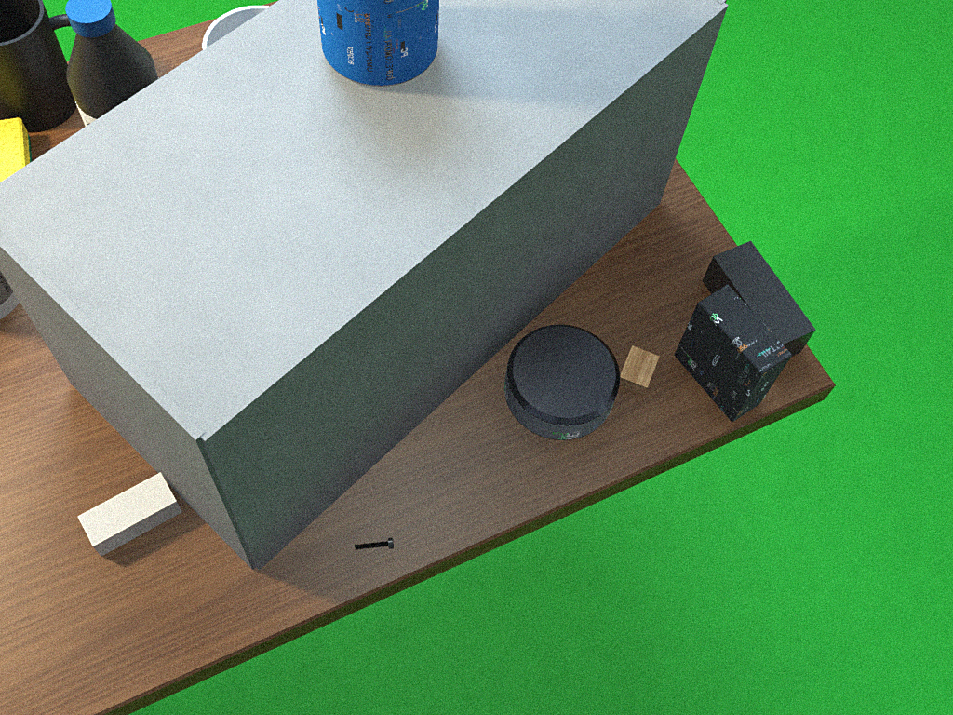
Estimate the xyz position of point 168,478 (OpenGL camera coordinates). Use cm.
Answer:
(-21.5, -8.4, -73.6)

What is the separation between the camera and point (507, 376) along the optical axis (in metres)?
0.784

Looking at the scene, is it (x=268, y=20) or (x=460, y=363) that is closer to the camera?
(x=268, y=20)

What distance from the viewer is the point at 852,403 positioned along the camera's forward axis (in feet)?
5.964

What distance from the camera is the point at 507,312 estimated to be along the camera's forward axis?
0.782 m

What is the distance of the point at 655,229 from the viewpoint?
2.932ft

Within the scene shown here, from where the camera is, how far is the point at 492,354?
822 mm

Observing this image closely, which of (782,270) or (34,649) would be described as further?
(782,270)

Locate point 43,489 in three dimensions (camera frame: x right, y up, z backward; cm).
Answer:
(-31.0, -9.4, -75.5)

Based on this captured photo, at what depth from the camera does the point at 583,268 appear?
860 mm

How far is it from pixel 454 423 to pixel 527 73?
26.7cm

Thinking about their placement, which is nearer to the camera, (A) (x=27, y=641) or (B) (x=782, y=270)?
(A) (x=27, y=641)

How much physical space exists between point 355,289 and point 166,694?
1.072 ft

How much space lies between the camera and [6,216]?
23.59 inches

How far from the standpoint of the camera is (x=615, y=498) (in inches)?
67.34

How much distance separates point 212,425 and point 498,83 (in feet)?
0.935

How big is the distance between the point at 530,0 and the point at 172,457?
37.8 centimetres
